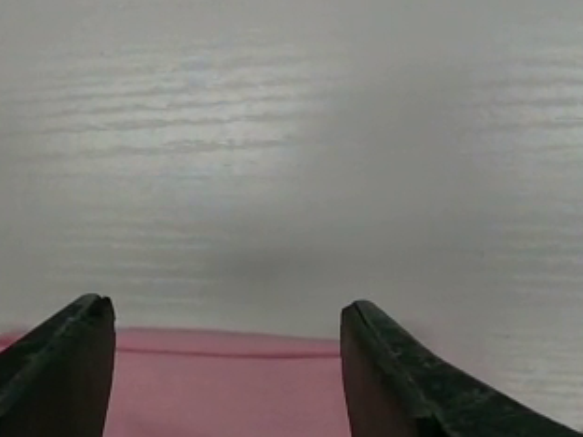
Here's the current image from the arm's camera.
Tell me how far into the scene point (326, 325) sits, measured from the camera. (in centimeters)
21.1
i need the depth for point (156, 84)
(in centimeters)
20.9
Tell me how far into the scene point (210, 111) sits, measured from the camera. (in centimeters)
20.9
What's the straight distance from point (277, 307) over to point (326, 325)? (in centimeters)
1.5
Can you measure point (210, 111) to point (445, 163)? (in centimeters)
6.8
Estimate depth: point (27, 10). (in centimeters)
21.0
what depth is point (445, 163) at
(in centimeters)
20.5
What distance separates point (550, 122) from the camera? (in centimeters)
20.2
